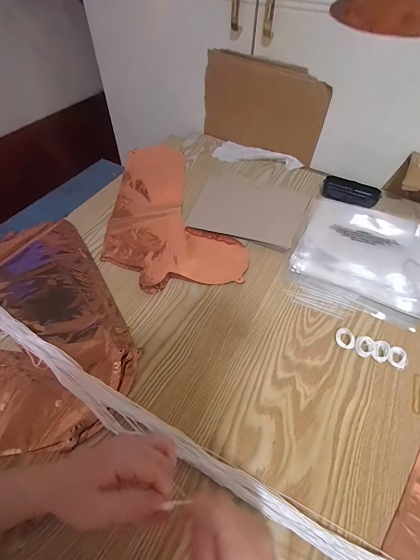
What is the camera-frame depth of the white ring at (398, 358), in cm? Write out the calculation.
Edge pixels: (397, 346), (397, 369)
Physical size across the line of sight: about 3.0 cm
Size in pixels = 369 - 346 = 23 px
Focal length: about 300 px
Depth = focal length * physical size / size in pixels = 300 * 3.0 / 23 = 39.1 cm
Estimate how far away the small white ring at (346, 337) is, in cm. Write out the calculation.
Edge pixels: (345, 328), (345, 349)
Physical size across the line of sight: about 2.9 cm
Size in pixels = 349 - 328 = 21 px
Depth = focal length * physical size / size in pixels = 300 * 2.9 / 21 = 41.4 cm
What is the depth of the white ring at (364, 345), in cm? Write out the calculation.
Edge pixels: (364, 336), (364, 358)
Physical size across the line of sight: about 3.0 cm
Size in pixels = 358 - 336 = 22 px
Depth = focal length * physical size / size in pixels = 300 * 3.0 / 22 = 40.9 cm
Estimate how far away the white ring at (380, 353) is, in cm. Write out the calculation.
Edge pixels: (383, 341), (378, 362)
Physical size across the line of sight: about 2.9 cm
Size in pixels = sqrt((383 - 378)^2 + (362 - 341)^2) = 22 px
Depth = focal length * physical size / size in pixels = 300 * 2.9 / 22 = 39.5 cm
